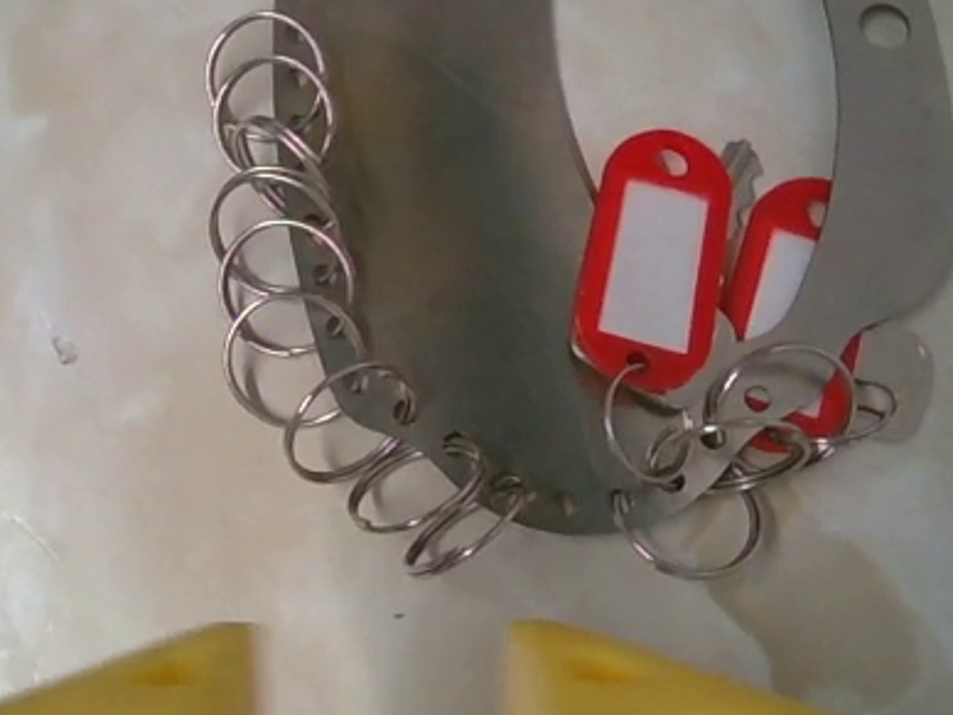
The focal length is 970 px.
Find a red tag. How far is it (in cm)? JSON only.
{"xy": [654, 264], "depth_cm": 15.9}
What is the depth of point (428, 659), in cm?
15.1
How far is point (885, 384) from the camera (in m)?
0.159
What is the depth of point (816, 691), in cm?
14.7
